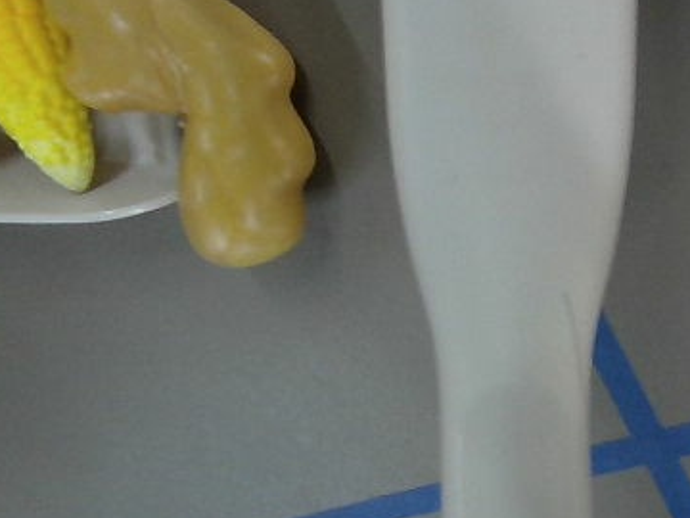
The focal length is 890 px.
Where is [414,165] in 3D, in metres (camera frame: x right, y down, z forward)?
(0.010, -0.013, 0.121)

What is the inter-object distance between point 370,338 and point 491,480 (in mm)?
163

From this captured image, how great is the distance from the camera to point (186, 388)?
1.090 ft

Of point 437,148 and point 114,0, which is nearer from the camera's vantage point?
point 437,148

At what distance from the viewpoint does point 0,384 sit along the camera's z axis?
381 millimetres

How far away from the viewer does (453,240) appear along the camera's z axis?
11.9cm

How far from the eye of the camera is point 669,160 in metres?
0.216

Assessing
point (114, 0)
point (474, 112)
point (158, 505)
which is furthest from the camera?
point (158, 505)

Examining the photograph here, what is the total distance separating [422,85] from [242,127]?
0.131m

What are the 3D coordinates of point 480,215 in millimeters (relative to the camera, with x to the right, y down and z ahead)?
(18, -6, 117)

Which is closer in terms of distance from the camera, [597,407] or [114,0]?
[114,0]

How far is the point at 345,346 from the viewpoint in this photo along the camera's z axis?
0.290 m

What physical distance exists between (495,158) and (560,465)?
43mm

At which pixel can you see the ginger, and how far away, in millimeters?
[179,75], 242 millimeters

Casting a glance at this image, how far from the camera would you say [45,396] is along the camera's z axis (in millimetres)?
371

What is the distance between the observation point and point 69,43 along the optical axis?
0.831 feet

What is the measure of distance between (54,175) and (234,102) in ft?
0.209

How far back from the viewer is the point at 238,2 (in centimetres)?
25.4
